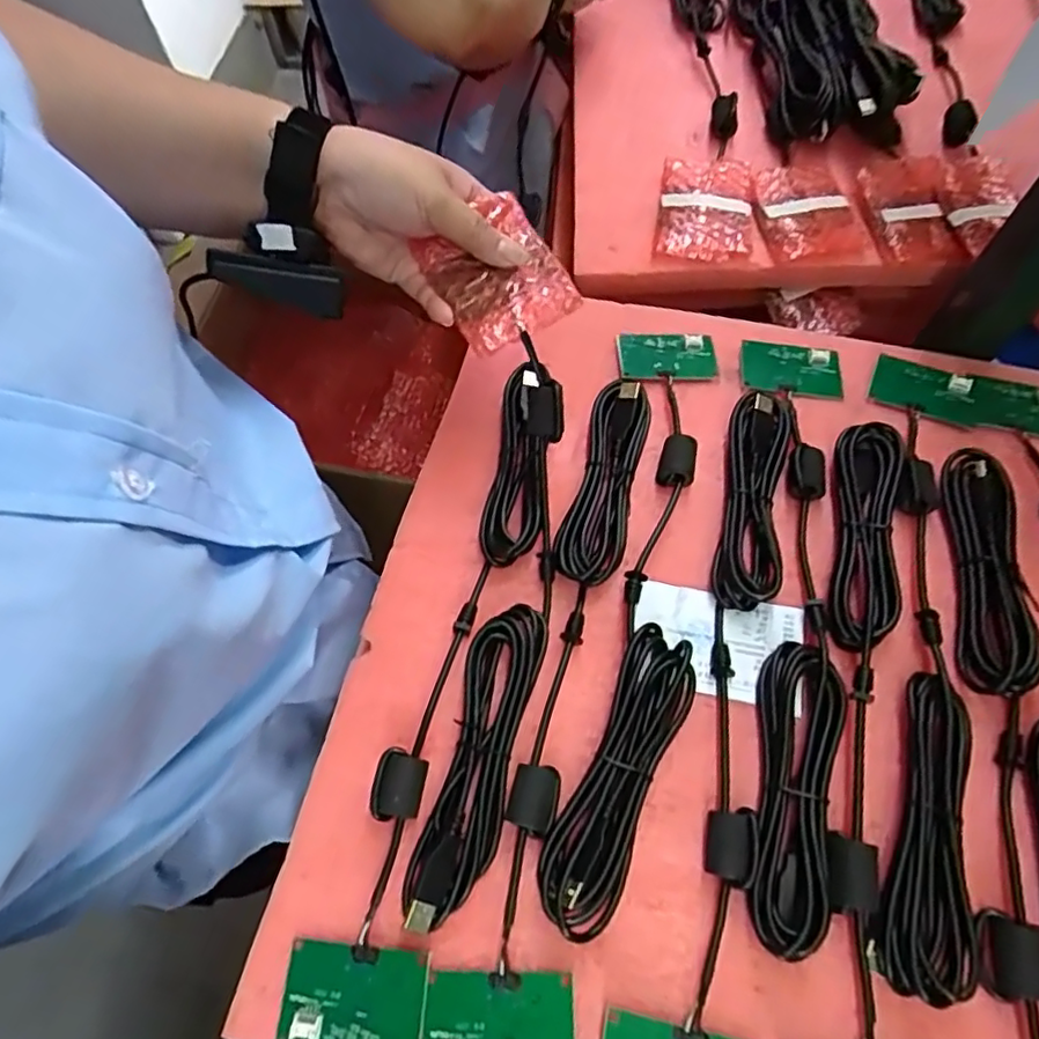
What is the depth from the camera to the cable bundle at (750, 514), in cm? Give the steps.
Opposite edges: (758, 390), (743, 611)
Real span across the line of sight ~ 13.8 cm
Span in the image = sqrt((758 - 743)**2 + (611 - 390)**2) = 222 px
Focal length ~ 670 px
Distance from the camera = focal length * real span / span in the image = 670 * 13.8 / 222 = 41.6 cm
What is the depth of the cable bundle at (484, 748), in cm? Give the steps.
Opposite edges: (523, 604), (432, 929)
Real span across the line of sight ~ 17.8 cm
Span in the image = sqrt((523 - 432)**2 + (929 - 604)**2) = 337 px
Distance from the camera = focal length * real span / span in the image = 670 * 17.8 / 337 = 35.4 cm
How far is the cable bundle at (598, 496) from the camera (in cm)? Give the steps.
Opposite edges: (636, 382), (578, 585)
Real span across the line of sight ~ 13.4 cm
Span in the image = sqrt((636 - 578)**2 + (585 - 382)**2) = 211 px
Distance from the camera = focal length * real span / span in the image = 670 * 13.4 / 211 = 42.5 cm
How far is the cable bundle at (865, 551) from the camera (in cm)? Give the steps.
Opposite edges: (867, 423), (862, 653)
Real span across the line of sight ~ 13.6 cm
Span in the image = sqrt((867 - 862)**2 + (653 - 423)**2) = 230 px
Distance from the camera = focal length * real span / span in the image = 670 * 13.6 / 230 = 39.6 cm
